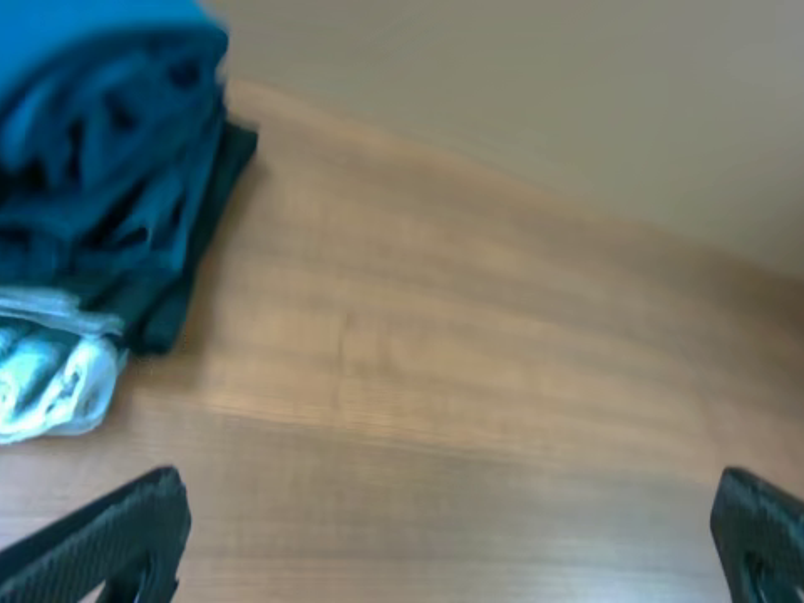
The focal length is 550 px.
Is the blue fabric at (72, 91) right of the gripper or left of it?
left
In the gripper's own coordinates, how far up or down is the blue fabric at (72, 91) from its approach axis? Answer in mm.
50 up
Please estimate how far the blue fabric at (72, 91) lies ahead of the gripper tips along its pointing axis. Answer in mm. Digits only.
205
